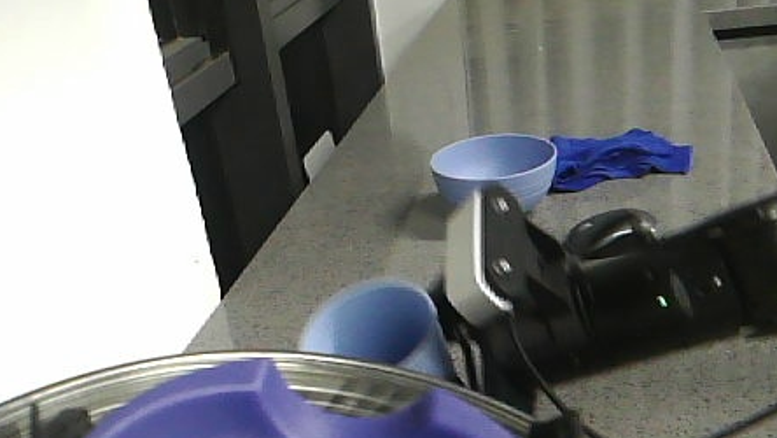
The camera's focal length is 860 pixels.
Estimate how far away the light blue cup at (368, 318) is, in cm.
52.6
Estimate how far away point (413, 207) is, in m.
1.076
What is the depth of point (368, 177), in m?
1.200
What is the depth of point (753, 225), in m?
0.404
